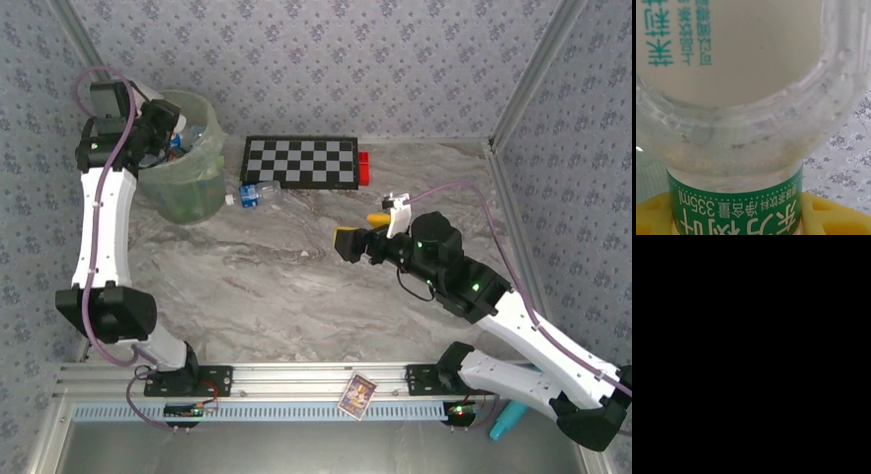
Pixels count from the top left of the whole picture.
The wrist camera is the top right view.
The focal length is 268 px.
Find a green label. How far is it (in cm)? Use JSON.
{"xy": [735, 221], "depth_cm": 6.7}
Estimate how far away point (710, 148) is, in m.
0.063
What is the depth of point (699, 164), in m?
0.065
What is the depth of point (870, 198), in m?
0.510
